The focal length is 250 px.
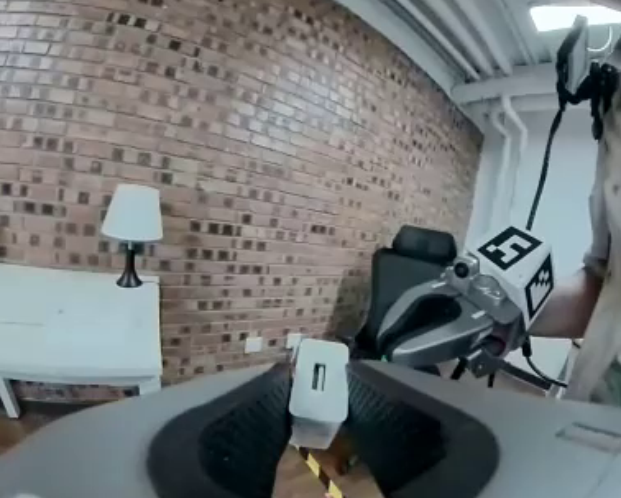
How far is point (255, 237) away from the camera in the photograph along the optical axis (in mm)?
1154

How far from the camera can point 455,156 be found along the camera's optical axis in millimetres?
1944

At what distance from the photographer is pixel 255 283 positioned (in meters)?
1.209

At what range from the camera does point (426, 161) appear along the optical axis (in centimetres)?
172.2

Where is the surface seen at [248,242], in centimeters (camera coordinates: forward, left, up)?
(114.3, 29.0, 3.1)

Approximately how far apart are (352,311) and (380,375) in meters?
1.611

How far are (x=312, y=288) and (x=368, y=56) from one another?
1433mm

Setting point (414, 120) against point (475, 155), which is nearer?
point (414, 120)

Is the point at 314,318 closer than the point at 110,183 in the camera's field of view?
No

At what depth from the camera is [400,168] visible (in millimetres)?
1576

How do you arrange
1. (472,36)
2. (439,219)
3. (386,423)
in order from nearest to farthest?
(386,423), (472,36), (439,219)

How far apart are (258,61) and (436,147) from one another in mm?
1472

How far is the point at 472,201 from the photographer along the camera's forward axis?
228.9cm

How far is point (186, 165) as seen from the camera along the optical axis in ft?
3.005

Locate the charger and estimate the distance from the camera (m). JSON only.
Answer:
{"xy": [319, 388], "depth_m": 0.099}

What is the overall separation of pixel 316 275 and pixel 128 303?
37.30 inches

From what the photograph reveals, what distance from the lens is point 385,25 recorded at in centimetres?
123.4

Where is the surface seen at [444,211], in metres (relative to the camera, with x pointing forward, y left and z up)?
(1.998, -1.171, 0.330)
